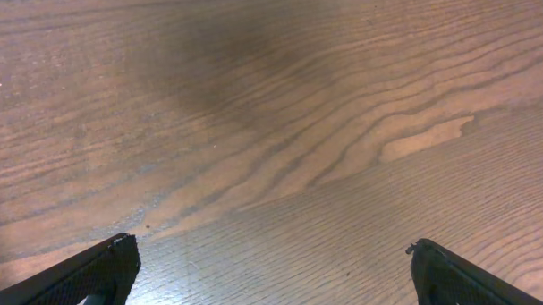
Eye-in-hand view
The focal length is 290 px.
How far back from the lens is the surface at (328, 68) (centimetres)? Reply in plain English. 28.1 centimeters.
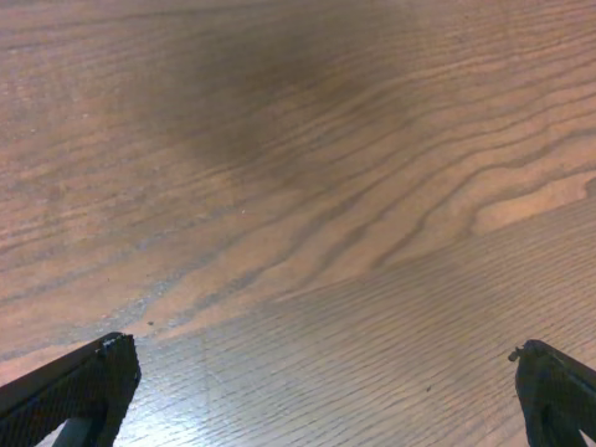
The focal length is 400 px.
How far back from the lens is the surface at (486, 206) (centimetres)? Reply in plain English. 27.9 centimeters.
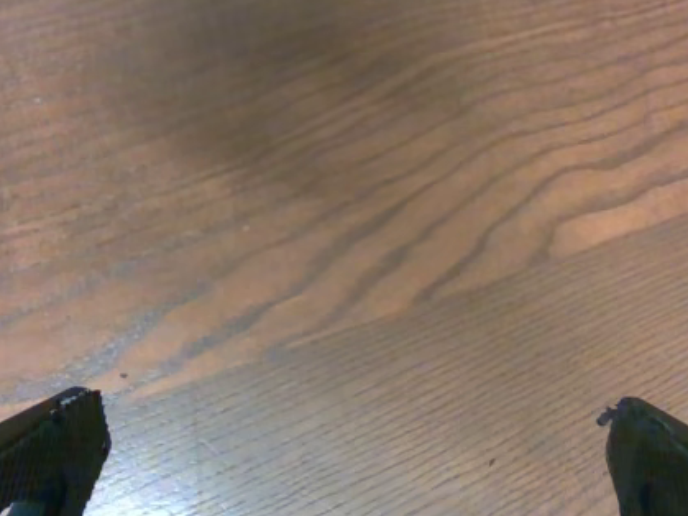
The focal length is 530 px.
How far back from the lens is the surface at (73, 40) (centimetres)? Reply in plain English. 24.4 centimeters.
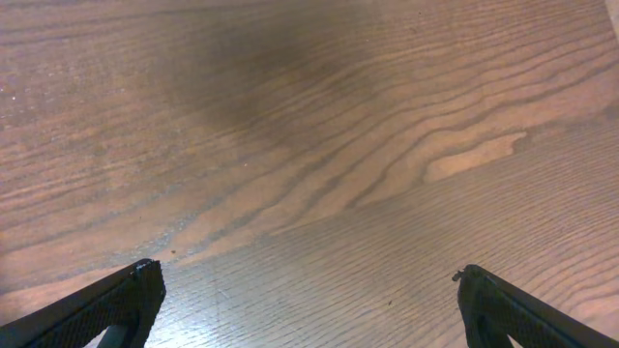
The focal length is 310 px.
How far back from the lens is the surface at (303, 315) (centimetres)? Reply in plain English. 25.2 centimeters.
